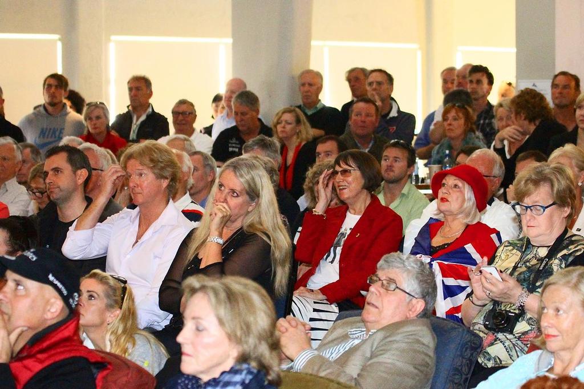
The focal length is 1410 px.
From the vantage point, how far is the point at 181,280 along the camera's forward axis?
6.00m

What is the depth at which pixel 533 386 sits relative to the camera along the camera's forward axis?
3338 mm

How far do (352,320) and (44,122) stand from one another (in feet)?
29.5

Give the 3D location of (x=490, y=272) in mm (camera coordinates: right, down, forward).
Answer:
(724, 286, 5139)

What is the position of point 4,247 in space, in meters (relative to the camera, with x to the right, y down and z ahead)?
(-1.30, 0.24, 6.38)

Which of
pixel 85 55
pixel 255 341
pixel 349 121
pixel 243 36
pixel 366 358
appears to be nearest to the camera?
pixel 255 341

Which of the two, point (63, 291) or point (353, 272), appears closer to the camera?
point (63, 291)

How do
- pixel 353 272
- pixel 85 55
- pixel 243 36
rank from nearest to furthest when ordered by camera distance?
1. pixel 353 272
2. pixel 243 36
3. pixel 85 55

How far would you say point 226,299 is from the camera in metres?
3.64

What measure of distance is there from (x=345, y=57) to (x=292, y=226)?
12.2 metres

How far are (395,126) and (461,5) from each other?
9401 millimetres

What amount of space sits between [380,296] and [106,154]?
13.6 feet

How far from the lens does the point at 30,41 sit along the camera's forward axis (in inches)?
687

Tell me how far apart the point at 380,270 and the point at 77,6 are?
13064mm

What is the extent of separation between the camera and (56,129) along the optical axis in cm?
1385

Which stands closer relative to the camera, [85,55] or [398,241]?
[398,241]

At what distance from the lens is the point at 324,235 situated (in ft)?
25.4

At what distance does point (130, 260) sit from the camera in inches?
262

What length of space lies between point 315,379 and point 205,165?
17.8ft

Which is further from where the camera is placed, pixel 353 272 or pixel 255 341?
pixel 353 272

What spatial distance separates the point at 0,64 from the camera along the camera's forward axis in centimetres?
1731

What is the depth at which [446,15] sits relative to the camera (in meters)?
21.1

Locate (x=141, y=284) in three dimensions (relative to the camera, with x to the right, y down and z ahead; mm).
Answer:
(-705, 423, 6577)
